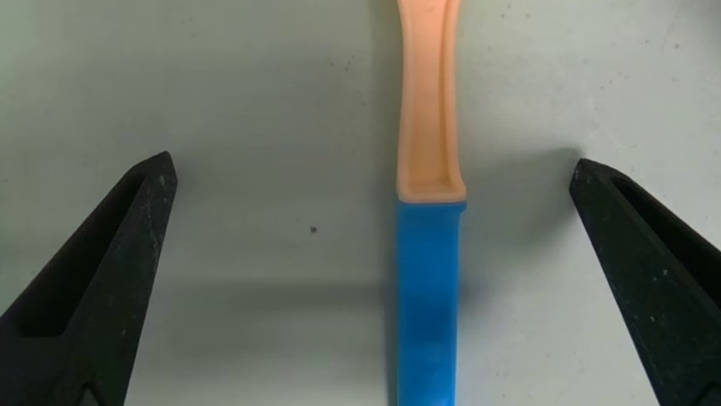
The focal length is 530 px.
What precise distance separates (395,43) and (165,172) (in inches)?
2.35

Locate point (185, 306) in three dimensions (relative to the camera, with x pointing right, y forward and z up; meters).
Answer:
(-0.045, 0.133, -0.027)

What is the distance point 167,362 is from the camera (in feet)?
0.448

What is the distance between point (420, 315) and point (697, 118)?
0.080 meters

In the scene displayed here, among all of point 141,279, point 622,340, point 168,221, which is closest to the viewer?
point 141,279

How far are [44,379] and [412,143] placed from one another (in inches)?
3.23

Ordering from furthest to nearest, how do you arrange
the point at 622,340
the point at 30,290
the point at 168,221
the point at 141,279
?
the point at 622,340, the point at 168,221, the point at 141,279, the point at 30,290

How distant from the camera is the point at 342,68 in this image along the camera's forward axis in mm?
122

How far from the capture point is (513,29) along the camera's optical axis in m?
0.122

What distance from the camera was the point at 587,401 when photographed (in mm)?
145

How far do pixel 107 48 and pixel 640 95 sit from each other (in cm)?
12.5

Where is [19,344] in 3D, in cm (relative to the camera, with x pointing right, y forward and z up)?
(-4.6, 6.9, -1.9)

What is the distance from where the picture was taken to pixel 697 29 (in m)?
0.124

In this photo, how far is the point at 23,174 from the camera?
12.4cm

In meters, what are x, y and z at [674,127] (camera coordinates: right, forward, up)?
(0.074, 0.129, 0.018)

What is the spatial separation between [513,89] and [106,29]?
95 mm

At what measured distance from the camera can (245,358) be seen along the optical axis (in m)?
0.137

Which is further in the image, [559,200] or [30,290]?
[559,200]

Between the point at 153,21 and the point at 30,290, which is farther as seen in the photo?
the point at 153,21

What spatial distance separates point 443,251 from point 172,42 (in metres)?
0.079

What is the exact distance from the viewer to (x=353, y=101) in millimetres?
124

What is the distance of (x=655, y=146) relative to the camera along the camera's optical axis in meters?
0.130

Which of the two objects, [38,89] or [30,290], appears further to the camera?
[38,89]
